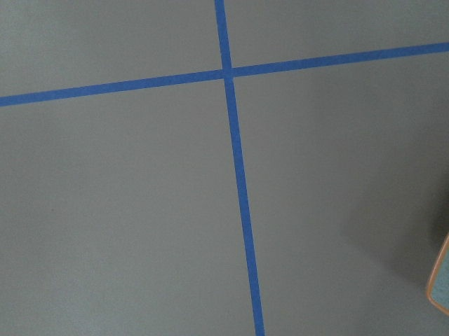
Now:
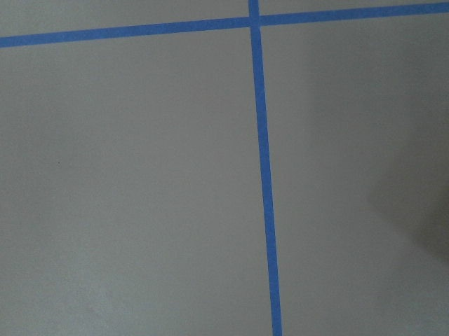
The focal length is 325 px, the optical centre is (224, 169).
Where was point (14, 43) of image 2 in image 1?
[9, 102]
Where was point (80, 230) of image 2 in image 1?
[73, 272]
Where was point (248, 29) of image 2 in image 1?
[222, 80]
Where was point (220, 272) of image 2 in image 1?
[207, 306]
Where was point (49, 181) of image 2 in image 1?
[44, 227]
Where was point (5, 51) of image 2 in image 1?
[1, 110]
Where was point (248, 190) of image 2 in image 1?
[230, 227]
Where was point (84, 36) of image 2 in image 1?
[73, 93]
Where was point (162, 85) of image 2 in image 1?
[146, 134]
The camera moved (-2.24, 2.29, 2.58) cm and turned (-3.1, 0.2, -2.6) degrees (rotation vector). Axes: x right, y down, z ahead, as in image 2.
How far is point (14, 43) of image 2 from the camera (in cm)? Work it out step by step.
Same point in image 1: (9, 102)
Lens distortion: small
With the camera's turn undone = (9, 102) rotated by (3.1, -0.2, 2.6) degrees = (8, 73)
Parallax in y = 73 - 43 = 30 px
Pixels from centre = 73 - 169 = -96 px
Depth = (focal length * move down - pixels from centre * move ahead) / parallax = (325 * 2.29 - (-96) * 2.58) / 30 = (744.25 - (-247.68)) / 30 = 991.93 / 30 = 33.1 cm
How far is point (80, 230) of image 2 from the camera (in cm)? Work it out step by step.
Same point in image 1: (73, 272)
Lens distortion: small
With the camera's turn undone = (73, 272) rotated by (3.1, -0.2, 2.6) degrees = (70, 246)
Parallax in y = 246 - 230 = 16 px
Pixels from centre = 246 - 169 = 77 px
Depth = (focal length * move down - pixels from centre * move ahead) / parallax = (325 * 2.29 - 77 * 2.58) / 16 = (744.25 - 198.66) / 16 = 545.59 / 16 = 34.1 cm
